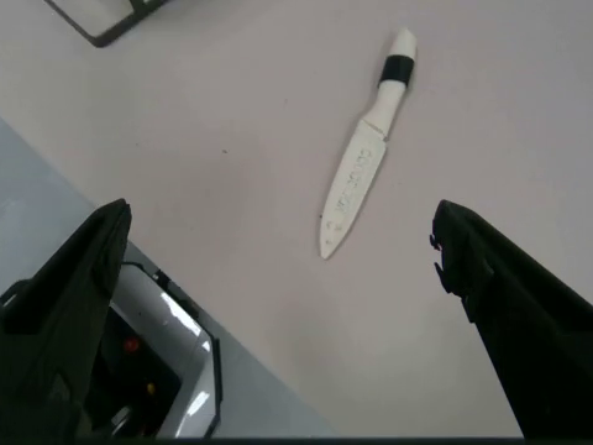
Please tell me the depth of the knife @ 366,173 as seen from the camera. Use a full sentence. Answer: The picture puts the knife @ 366,173 at a depth of 29.6 cm.
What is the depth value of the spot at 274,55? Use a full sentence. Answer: The distance between the lens and the spot at 274,55 is 32.0 cm.
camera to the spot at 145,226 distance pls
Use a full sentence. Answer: From where the picture was taken, the spot at 145,226 is about 28.4 cm away.
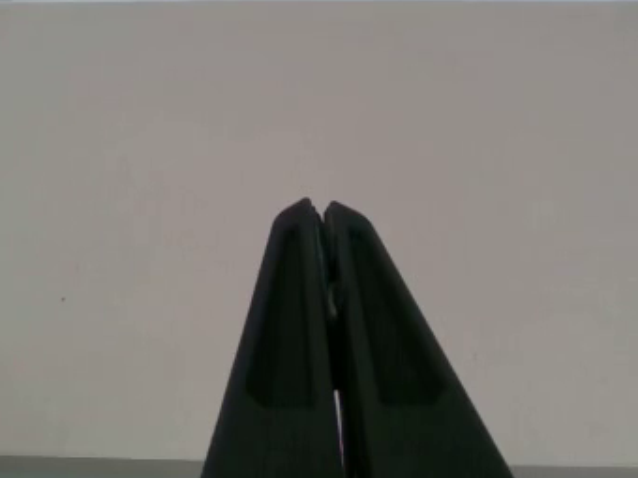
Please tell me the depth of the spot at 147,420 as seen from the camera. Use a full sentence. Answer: The picture puts the spot at 147,420 at a depth of 31.3 cm.
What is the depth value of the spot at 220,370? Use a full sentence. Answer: The distance between the lens and the spot at 220,370 is 33.6 cm.
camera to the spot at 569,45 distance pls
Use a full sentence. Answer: From where the picture was taken, the spot at 569,45 is about 60.8 cm away.
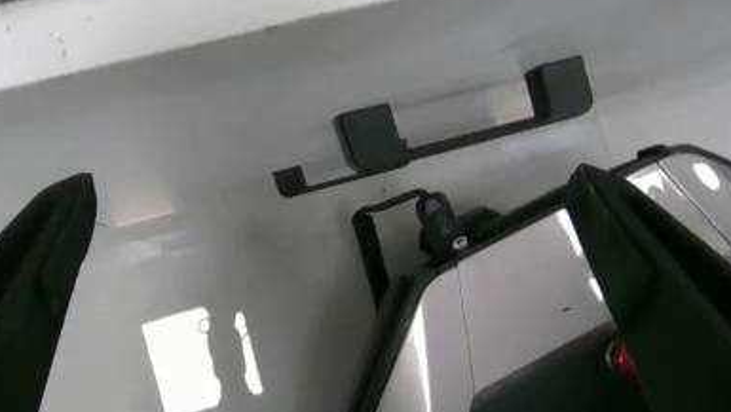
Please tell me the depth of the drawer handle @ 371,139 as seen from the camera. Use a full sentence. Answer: The picture puts the drawer handle @ 371,139 at a depth of 23.0 cm.
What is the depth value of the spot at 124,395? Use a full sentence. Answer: The distance between the lens and the spot at 124,395 is 55.5 cm.
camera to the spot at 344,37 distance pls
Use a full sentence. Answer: From where the picture was taken, the spot at 344,37 is about 15.1 cm away.
